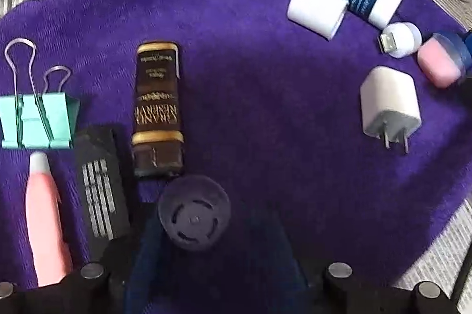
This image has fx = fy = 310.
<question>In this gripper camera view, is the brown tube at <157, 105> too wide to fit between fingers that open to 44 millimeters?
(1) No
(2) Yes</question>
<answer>1</answer>
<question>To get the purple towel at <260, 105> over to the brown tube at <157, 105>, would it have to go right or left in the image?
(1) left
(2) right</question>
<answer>1</answer>
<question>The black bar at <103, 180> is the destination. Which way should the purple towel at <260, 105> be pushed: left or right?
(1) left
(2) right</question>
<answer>1</answer>
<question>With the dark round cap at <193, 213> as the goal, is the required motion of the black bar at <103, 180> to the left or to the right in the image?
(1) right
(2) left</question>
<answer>1</answer>
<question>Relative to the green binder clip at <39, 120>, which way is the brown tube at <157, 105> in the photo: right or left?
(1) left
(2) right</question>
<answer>2</answer>
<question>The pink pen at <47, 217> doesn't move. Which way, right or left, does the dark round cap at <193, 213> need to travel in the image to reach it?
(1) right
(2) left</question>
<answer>2</answer>
